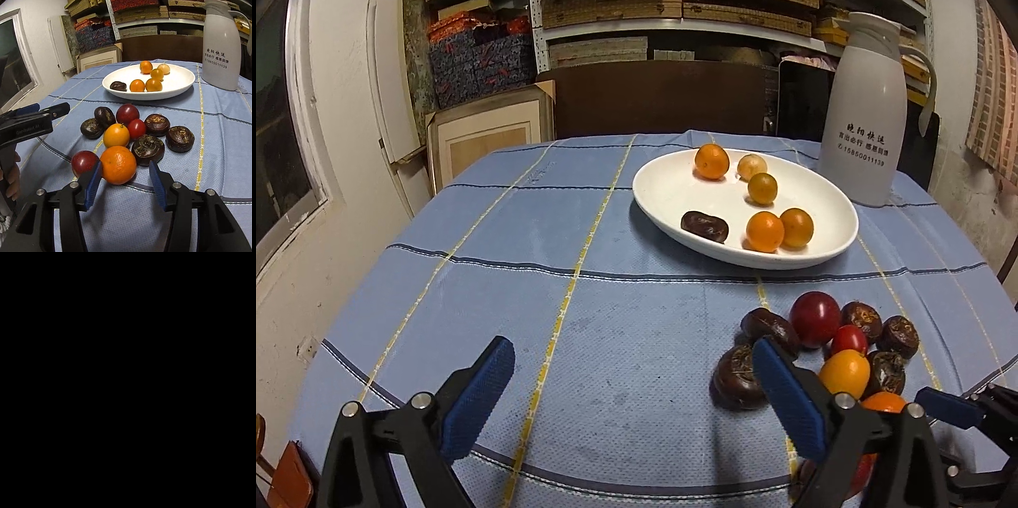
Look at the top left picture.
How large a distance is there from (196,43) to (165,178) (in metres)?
1.165

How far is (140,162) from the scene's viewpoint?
142 mm

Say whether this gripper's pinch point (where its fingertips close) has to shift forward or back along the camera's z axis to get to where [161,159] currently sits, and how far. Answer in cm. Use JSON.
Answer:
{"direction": "forward", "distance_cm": 2.4}

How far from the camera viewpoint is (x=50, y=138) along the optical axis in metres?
0.235

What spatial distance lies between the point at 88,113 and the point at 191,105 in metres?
0.232

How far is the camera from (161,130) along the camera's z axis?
170 mm

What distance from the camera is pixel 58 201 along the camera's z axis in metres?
0.059

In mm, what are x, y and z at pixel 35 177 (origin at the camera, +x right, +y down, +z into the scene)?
(-171, 93, 160)

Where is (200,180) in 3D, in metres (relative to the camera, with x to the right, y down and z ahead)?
(0.092, 0.065, 0.115)

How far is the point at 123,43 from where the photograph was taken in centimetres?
100.3

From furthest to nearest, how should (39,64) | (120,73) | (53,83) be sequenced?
(53,83) > (39,64) > (120,73)

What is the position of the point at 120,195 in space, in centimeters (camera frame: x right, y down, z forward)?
(-0.7, 8.2, 12.4)

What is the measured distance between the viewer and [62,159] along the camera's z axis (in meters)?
0.183

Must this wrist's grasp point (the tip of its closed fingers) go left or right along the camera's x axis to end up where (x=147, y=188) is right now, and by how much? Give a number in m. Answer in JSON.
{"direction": "right", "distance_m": 0.024}

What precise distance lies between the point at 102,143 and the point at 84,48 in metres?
1.607

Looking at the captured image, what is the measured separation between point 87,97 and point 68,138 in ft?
0.539

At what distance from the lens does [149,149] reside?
0.142m

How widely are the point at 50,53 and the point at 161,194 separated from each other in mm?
1576

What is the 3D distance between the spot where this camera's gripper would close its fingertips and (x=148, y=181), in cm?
3.7

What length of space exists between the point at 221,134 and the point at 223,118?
1.96 inches

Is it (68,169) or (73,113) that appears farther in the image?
(73,113)

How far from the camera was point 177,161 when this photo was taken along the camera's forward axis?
0.474 ft

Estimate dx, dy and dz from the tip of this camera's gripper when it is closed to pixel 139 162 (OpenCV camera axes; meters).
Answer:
(0.016, 0.002, 0.015)

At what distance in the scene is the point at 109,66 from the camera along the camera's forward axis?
1.950ft

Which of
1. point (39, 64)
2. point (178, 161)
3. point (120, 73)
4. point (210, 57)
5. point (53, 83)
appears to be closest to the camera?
point (178, 161)

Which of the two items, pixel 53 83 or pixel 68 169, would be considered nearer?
pixel 68 169

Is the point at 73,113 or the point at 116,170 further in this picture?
the point at 73,113
